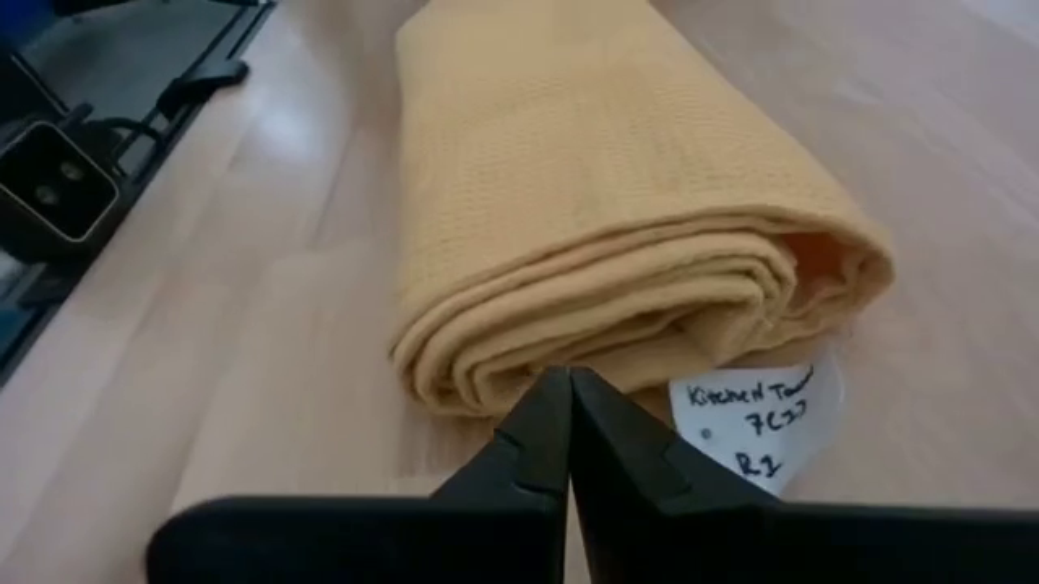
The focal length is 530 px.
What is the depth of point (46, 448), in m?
0.169
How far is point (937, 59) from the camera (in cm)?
22.0
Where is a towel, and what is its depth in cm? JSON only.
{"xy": [637, 242], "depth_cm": 11.4}
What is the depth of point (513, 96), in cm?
17.8
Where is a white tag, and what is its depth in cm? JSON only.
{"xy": [755, 414], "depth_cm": 12.9}
